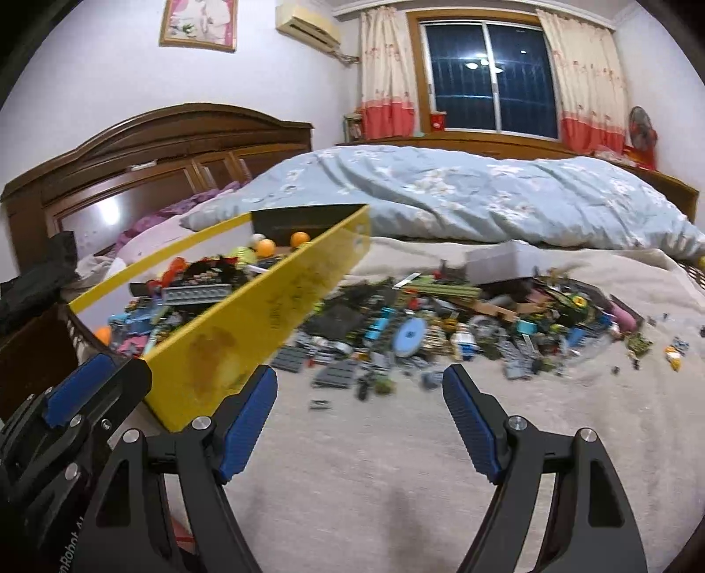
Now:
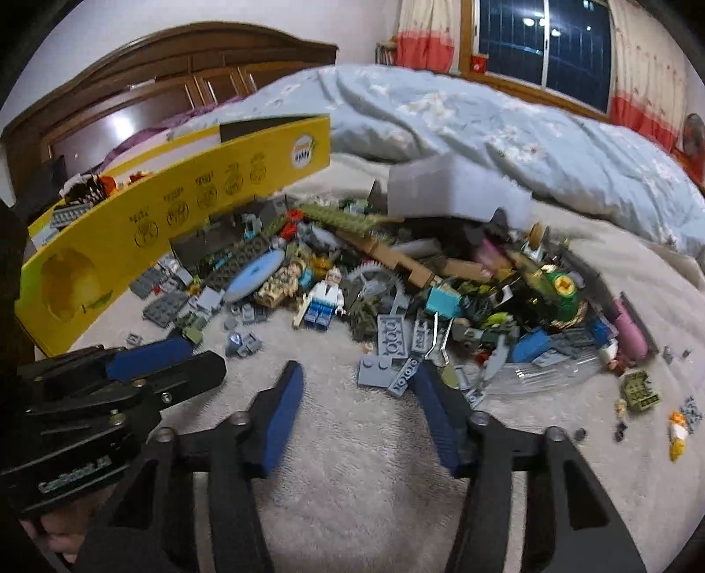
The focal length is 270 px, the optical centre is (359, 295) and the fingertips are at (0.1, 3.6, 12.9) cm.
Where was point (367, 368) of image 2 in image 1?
[511, 369]
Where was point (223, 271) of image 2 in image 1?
[381, 338]
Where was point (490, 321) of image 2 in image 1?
[552, 330]
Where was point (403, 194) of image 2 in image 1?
[482, 270]
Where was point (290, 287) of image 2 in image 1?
[441, 339]
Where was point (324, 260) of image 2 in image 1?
[449, 319]
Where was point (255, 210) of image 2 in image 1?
[375, 292]
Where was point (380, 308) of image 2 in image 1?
[496, 339]
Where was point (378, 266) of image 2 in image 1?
[483, 316]
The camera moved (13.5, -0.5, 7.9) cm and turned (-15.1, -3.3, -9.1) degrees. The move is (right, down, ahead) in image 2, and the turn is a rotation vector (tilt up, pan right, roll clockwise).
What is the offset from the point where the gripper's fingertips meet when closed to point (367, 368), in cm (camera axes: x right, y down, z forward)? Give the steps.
In image 1: (511, 369)
Lens distortion: too large to triangulate
Depth by eye ~ 13.4 cm
Right of the camera = (x - centre x) * depth / focal length = (367 - 359) * 13.4 / 270 = 0.4 cm
Down from the camera = (y - centre y) * depth / focal length = (368 - 295) * 13.4 / 270 = 3.6 cm
From the fingertips = (right, down, depth) - fingertips = (0.4, 3.6, 13.4) - (0.1, 3.6, 12.9) = (0.3, 0.0, 0.5) cm
Between the fingers? yes
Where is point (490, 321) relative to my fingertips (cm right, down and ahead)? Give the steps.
In image 1: (552, 330)
Lens distortion: too large to triangulate
Depth by eye ~ 14.2 cm
Right of the camera ~ 7.6 cm
Down from the camera ~ 1.5 cm
From the fingertips = (right, down, depth) - fingertips = (7.6, 1.5, 14.2) - (0.1, 3.6, 12.9) = (7.5, -2.1, 1.3) cm
Between the fingers? no
